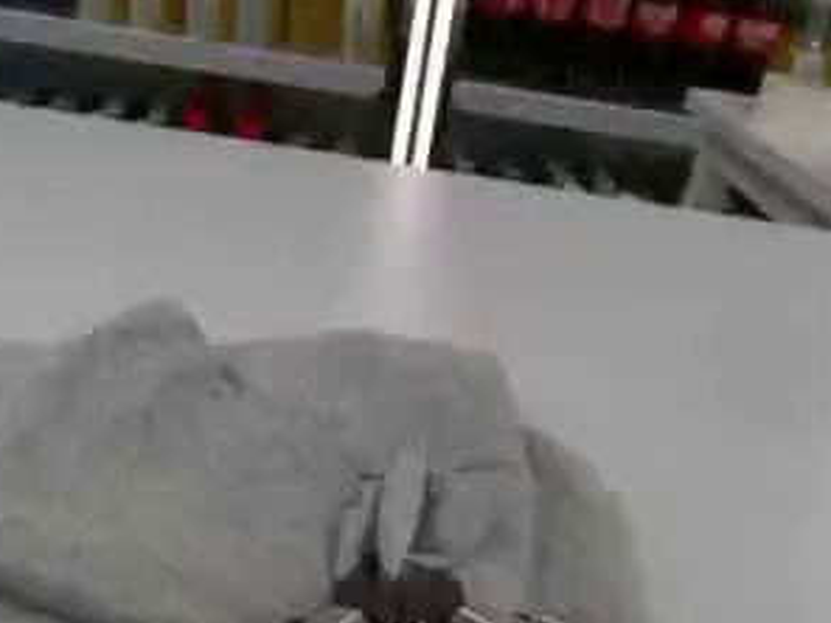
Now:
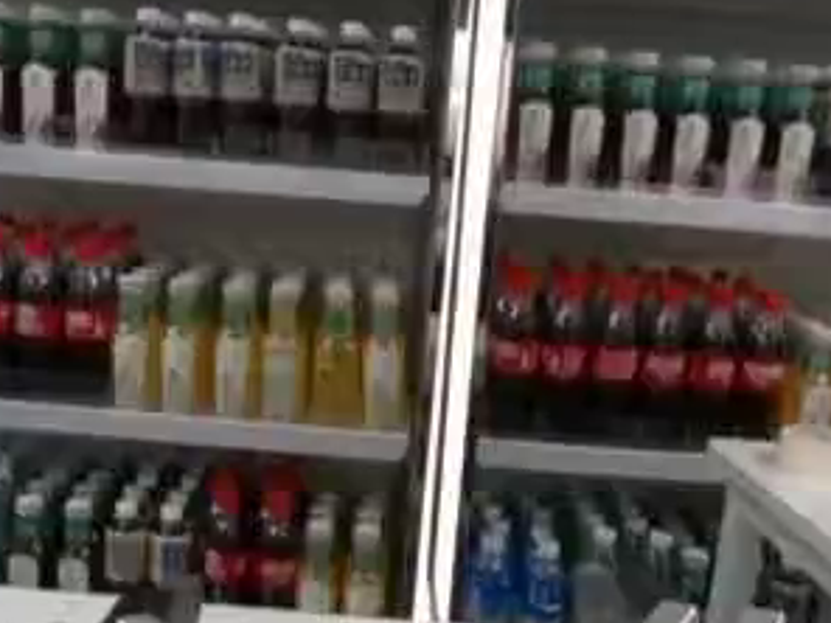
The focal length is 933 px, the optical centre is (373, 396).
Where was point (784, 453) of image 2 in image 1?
[762, 102]
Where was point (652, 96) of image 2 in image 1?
out of view
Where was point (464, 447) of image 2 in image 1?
[440, 90]
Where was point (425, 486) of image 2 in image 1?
[397, 127]
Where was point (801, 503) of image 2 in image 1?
[771, 137]
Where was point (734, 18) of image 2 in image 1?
out of view
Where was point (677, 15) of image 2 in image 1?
out of view
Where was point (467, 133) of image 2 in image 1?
out of view
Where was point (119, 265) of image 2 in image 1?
out of view
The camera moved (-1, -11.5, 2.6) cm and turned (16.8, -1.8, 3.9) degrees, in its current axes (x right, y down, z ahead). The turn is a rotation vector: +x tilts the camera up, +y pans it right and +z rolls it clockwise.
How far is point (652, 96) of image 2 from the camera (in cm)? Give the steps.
In image 1: out of view, so can't triangulate
Depth by eye ≈ 127.7 cm
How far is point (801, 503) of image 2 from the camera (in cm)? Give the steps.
In image 1: (771, 137)
Lens distortion: small
Without the rotation = (771, 137) rotated by (-16.8, 1.8, -3.9) degrees = (780, 389)
Parallax in y = 389 - 503 = -114 px
Pixels from centre = 389 - 396 = -7 px
Depth = (focal length * move down - pixels from centre * move ahead) / parallax = (933 * (-11.5) - (-7) * 2.6) / (-114) = (-10729.5 - (-18.2)) / (-114) = -10711.3 / (-114) = 94.0 cm
